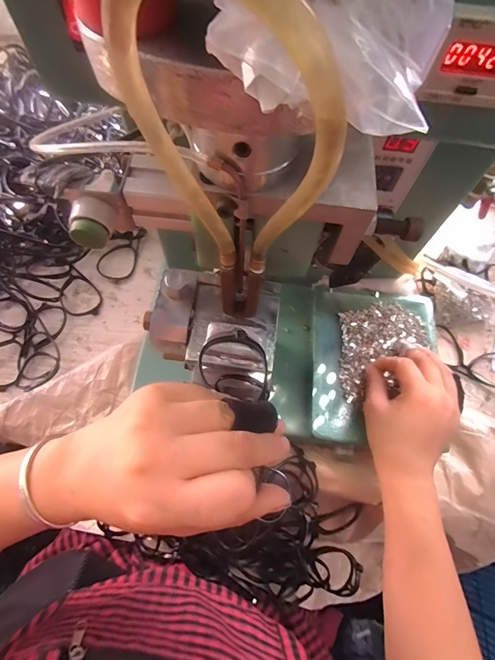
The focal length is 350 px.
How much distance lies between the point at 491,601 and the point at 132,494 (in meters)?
1.17

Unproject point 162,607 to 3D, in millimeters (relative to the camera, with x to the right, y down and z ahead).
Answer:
(-76, 249, 310)

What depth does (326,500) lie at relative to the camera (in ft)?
1.61

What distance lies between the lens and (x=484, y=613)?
0.89 meters

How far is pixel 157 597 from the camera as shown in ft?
1.06

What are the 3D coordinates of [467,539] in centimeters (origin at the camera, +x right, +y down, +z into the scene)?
(28.6, 27.2, 44.9)

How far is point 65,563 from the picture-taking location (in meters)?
0.41

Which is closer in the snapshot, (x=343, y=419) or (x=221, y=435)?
(x=221, y=435)

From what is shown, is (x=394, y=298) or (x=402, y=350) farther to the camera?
(x=394, y=298)

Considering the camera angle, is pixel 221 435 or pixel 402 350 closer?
pixel 221 435

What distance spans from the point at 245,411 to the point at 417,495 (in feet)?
0.73

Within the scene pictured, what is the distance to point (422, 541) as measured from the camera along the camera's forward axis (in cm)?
30.9

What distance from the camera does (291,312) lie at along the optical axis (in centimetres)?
47.7

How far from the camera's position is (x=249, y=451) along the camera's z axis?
18.4 cm

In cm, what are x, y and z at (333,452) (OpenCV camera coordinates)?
(10.9, 15.5, 43.7)

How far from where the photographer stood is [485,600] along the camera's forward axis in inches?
35.34

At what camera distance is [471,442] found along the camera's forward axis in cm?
44.6

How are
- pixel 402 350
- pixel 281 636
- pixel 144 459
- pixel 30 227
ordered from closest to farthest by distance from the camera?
pixel 144 459 → pixel 281 636 → pixel 402 350 → pixel 30 227

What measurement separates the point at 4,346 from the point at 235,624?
1.462ft

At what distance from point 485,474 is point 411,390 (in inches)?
8.04

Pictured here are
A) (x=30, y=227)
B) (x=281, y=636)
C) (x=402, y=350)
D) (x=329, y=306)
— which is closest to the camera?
(x=281, y=636)

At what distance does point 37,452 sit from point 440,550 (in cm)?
34.2

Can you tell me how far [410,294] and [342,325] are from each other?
0.355ft
